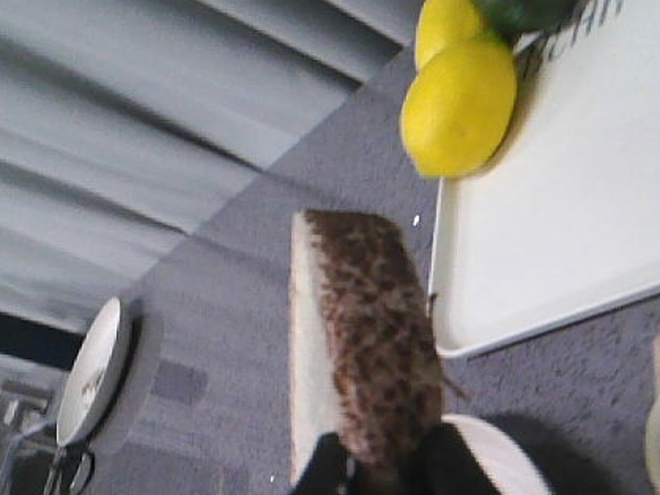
Input: is the camera less than 20 cm away from the spot at pixel (400, 164)
Write 1 for yes and 0 for no.
Output: 0
Input: is the camera less than 10 cm away from the spot at pixel (613, 489)
Write 1 for yes and 0 for no.
Output: 0
Input: is the camera less than 28 cm away from the spot at pixel (131, 24)
Write 1 for yes and 0 for no.
Output: 0
Input: is the camera less than 30 cm away from the spot at pixel (246, 70)
Write 1 for yes and 0 for no.
Output: 0
Input: is the camera less than 20 cm away from the spot at pixel (470, 377)
Write 1 for yes and 0 for no.
Output: 0
Input: is the camera less than 200 cm away from the spot at pixel (100, 334)
Write 1 for yes and 0 for no.
Output: 1
Input: Please report the distance between the lens and the spot at pixel (134, 253). (Unit: centimetres) Round it.
Output: 115
